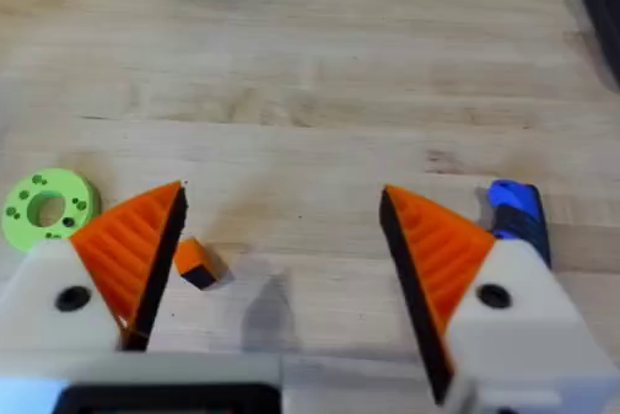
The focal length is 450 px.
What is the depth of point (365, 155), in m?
0.46
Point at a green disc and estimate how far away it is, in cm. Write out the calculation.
Position in the image: (55, 182)
Edges: (1, 222), (95, 189)
Span in the image = √((95 − 1)² + (222 − 189)²) = 100 px
Real span ≈ 9.2 cm
Distance = focal length × real span ÷ span in the image = 450 × 9.2 ÷ 100 = 41.4 cm
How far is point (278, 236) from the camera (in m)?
0.43
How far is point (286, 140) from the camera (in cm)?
47.0
